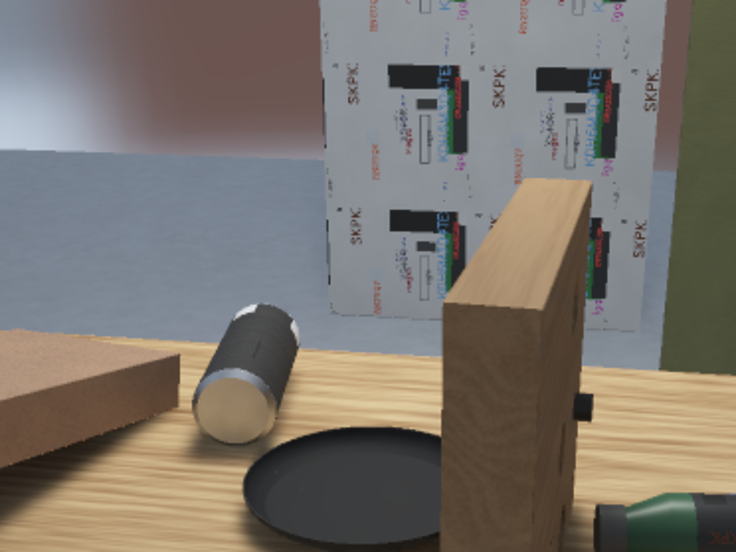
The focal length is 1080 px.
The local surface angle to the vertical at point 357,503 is 90 degrees.
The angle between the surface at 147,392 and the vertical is 0 degrees.
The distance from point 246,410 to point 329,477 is 2.9 inches.
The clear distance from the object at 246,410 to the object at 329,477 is 1.0 inches.
